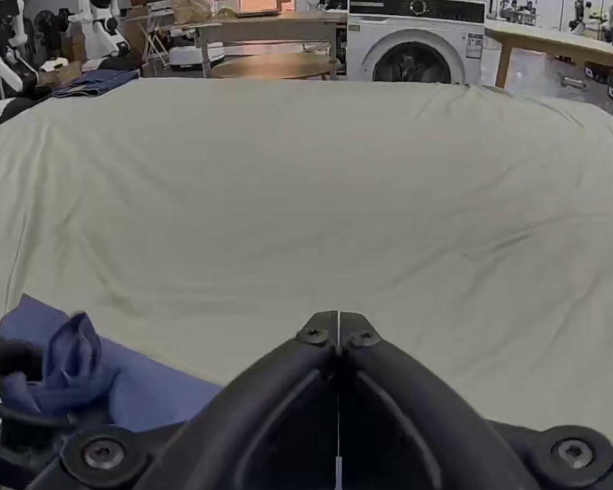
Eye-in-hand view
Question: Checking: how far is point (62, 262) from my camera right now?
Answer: ~36.3cm

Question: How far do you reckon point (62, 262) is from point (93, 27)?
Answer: ~395.1cm

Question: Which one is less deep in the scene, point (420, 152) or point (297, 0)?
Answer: point (420, 152)

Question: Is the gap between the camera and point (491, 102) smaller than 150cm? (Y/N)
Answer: Y

